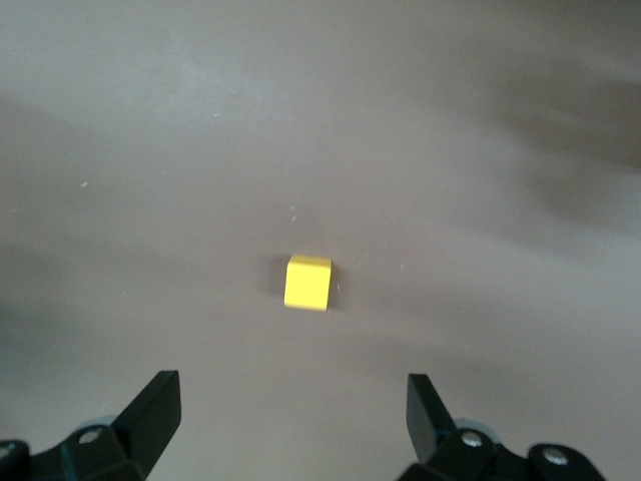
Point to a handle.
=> I can't tell, because I don't see any handle.
Can you tell how far the block is from the camera, in m?
=> 0.444 m.
